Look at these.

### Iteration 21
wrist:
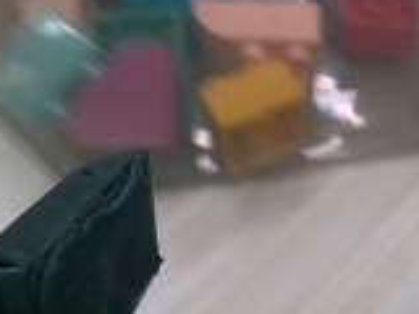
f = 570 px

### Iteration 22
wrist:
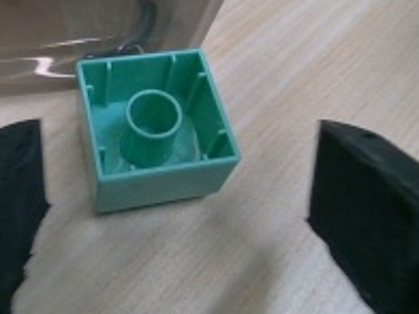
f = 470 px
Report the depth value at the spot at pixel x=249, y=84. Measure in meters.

Estimated at 0.145 m.

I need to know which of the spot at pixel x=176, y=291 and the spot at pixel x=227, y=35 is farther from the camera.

The spot at pixel x=227, y=35 is further away.

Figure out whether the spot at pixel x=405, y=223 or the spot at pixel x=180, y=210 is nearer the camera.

I'd say the spot at pixel x=405, y=223.

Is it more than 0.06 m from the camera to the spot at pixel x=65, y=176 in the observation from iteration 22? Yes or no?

Yes.

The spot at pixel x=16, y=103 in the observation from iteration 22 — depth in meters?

About 0.122 m from the camera.

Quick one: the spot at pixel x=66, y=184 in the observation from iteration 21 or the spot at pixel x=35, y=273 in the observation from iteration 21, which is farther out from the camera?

The farther one is the spot at pixel x=66, y=184 in the observation from iteration 21.

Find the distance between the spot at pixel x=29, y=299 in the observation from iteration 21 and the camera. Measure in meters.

Estimated at 0.068 m.

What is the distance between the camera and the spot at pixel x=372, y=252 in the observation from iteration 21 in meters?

Depth: 0.196 m.

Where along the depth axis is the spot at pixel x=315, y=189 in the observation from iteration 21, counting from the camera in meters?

Somewhere near 0.213 m.

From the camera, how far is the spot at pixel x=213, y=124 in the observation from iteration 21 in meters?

Approximately 0.181 m.

